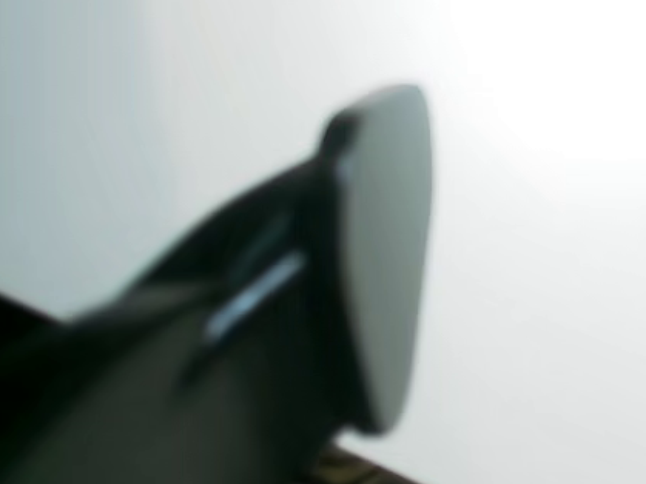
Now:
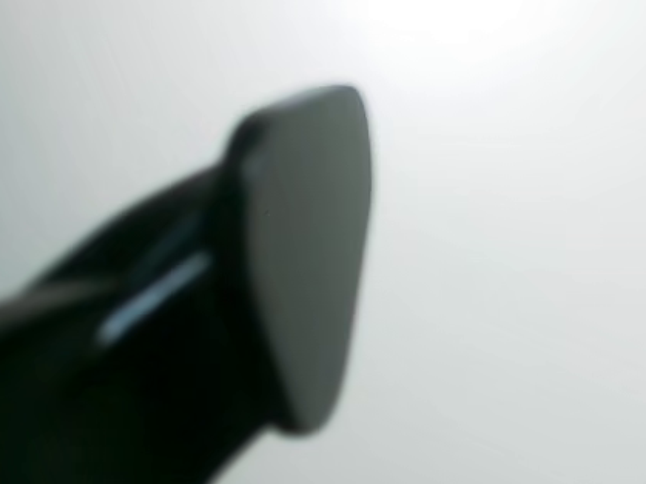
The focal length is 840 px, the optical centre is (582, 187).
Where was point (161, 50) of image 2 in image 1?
[447, 17]
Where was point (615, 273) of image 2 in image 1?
out of view
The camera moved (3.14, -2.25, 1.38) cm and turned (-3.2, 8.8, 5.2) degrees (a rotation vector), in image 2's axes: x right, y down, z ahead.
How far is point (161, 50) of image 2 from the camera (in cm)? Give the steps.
Match in image 1: (447, 17)
Lens distortion: small
Corrected for the turn = (447, 17) rotated by (3.2, -8.8, -5.2) degrees = (289, -20)
Shift in x = 289 - 161 = 128 px
Pixels from centre = 289 - 582 = -293 px
Depth = (focal length · move right - pixels from centre · move ahead) / shift = (840 · 3.14 - (-293) · 1.38) / 128 = (2637.6 - (-404.34)) / 128 = 3041.94 / 128 = 23.8 cm
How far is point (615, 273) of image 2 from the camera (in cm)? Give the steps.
Match in image 1: out of view, so can't triangulate
Estimated depth ≈ 26.7 cm
